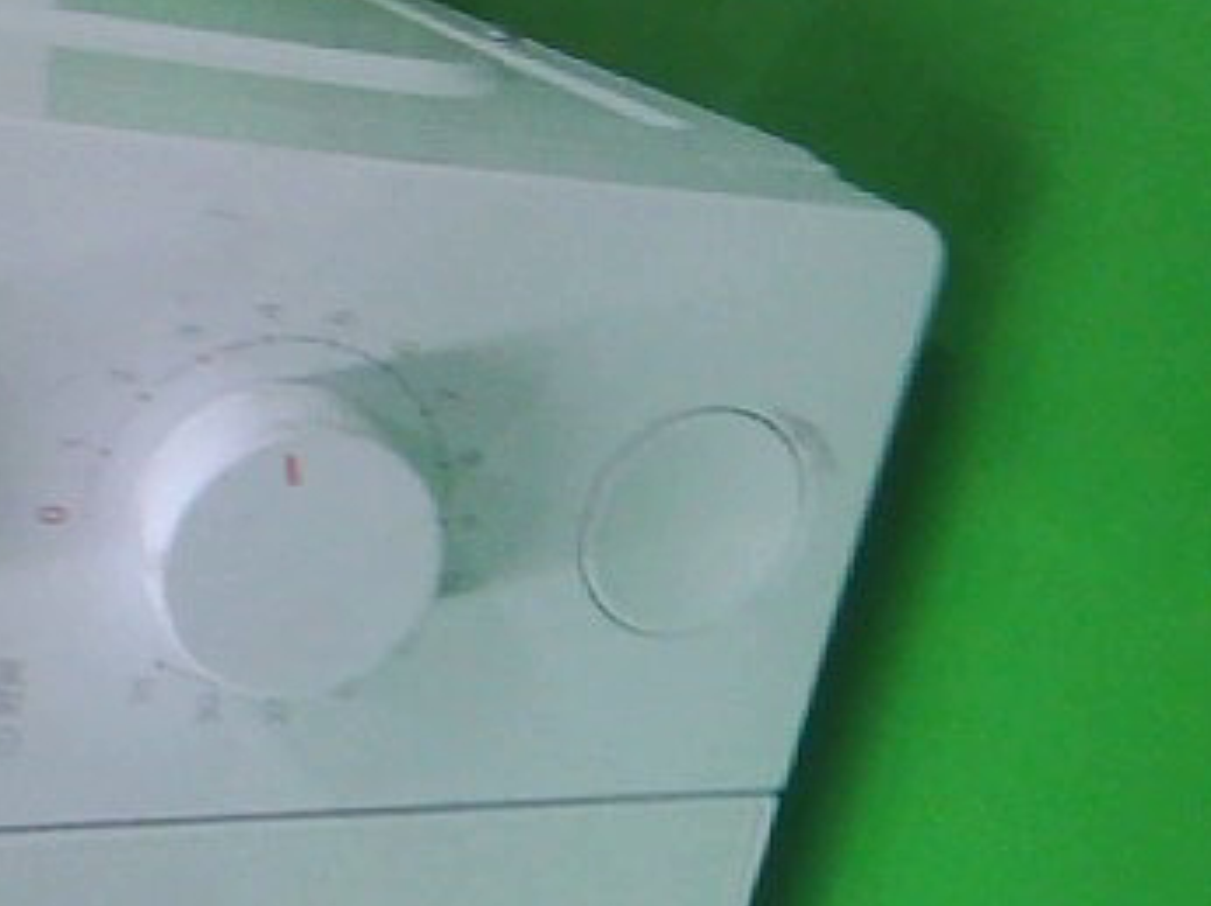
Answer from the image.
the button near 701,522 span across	0.03 meters
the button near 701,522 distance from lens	0.24 meters
